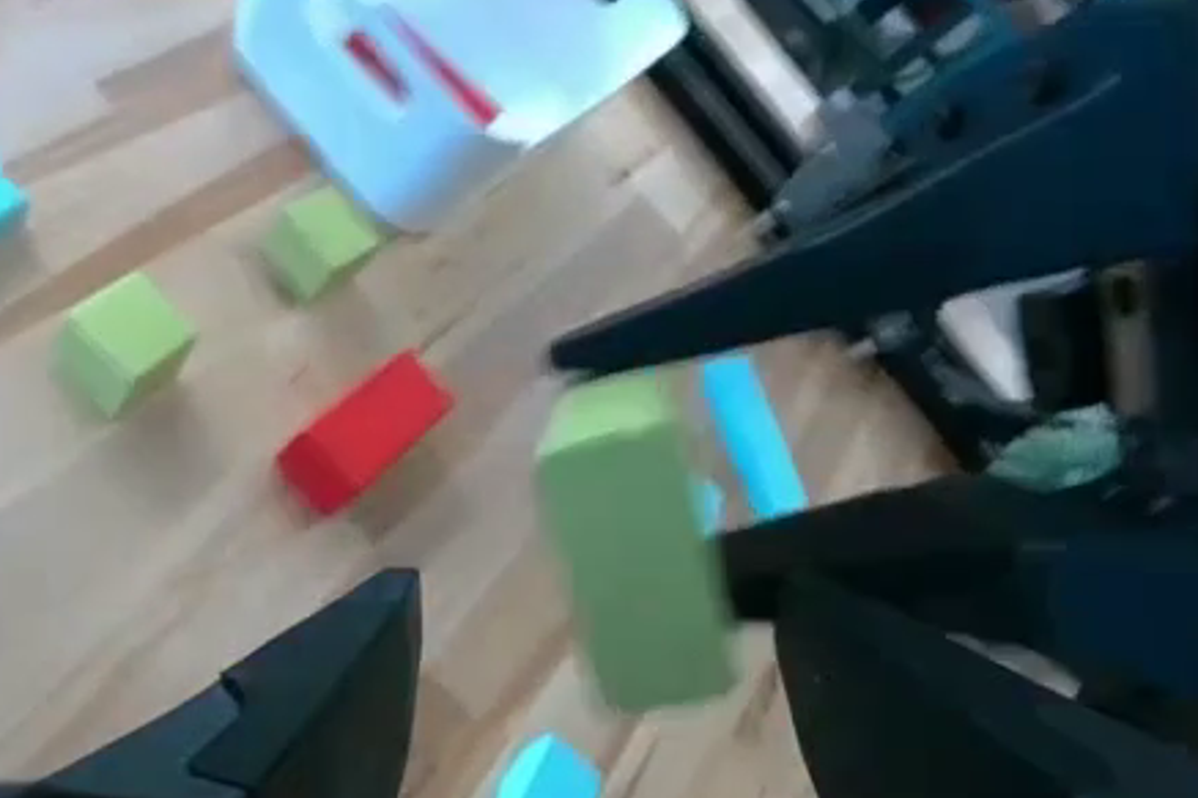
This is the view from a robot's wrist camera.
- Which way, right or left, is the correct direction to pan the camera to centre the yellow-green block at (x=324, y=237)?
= left
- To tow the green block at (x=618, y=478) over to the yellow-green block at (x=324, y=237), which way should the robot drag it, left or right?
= left
